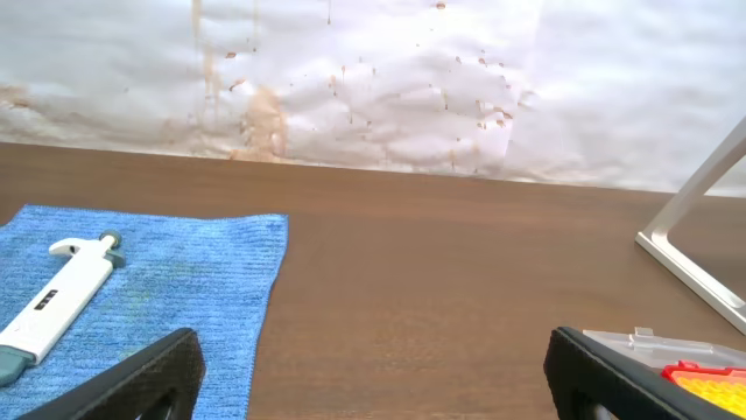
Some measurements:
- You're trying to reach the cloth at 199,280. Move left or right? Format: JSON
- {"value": "left"}
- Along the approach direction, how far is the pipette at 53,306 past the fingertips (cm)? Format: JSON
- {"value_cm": 13.8}
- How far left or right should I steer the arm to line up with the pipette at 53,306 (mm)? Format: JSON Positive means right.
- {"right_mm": -248}
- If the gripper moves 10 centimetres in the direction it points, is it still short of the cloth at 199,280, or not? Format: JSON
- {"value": true}
